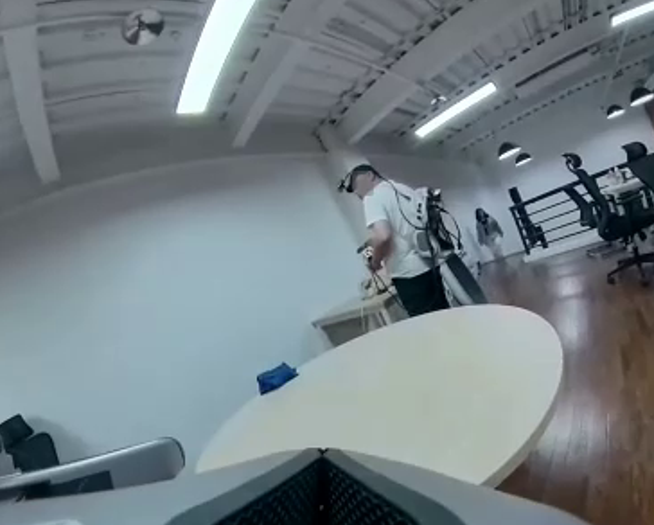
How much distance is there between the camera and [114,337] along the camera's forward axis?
4.924 ft

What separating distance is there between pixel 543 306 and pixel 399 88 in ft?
8.175

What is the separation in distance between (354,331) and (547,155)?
3.992 meters

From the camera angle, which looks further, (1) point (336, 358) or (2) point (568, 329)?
(2) point (568, 329)

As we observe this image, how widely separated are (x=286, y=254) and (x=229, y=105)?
142.1 cm

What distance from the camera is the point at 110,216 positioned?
1718 mm

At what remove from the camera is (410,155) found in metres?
4.464

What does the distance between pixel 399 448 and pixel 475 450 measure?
0.373ft

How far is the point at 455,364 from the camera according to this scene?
50.4 cm

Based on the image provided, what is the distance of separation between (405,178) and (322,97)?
1.884m

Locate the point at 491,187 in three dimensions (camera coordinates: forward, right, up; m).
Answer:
(4.293, 2.756, 1.370)

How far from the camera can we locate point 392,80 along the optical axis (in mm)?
2599

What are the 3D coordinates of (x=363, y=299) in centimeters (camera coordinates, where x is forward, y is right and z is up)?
(225.5, 31.0, -30.3)

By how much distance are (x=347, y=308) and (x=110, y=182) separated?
2.097 m

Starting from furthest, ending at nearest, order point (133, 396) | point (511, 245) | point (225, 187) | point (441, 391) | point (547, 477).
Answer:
point (511, 245), point (225, 187), point (133, 396), point (547, 477), point (441, 391)

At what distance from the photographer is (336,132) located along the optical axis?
3253mm

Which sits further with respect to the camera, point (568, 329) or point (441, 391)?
point (568, 329)

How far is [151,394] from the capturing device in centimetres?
150.7

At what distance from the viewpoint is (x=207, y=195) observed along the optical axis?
87.85 inches

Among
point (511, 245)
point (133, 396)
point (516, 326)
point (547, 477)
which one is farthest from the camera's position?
point (511, 245)

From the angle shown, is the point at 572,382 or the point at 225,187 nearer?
the point at 572,382

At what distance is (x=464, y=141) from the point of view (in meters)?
4.387

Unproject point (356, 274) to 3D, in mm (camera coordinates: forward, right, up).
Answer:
(2950, 321, -121)
